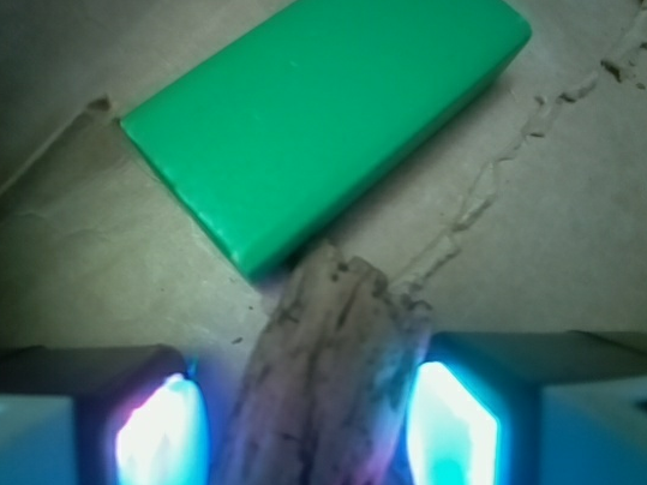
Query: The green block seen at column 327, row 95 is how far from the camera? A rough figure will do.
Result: About 6 centimeters.
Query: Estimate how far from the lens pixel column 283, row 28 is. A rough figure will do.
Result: The camera is 6 centimeters from pixel column 283, row 28.
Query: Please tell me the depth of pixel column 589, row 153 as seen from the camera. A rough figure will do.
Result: About 7 centimeters from the camera.
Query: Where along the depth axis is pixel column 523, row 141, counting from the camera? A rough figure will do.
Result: I'd say 7 centimeters.
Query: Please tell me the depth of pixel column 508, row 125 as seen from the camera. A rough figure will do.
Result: 7 centimeters, roughly.
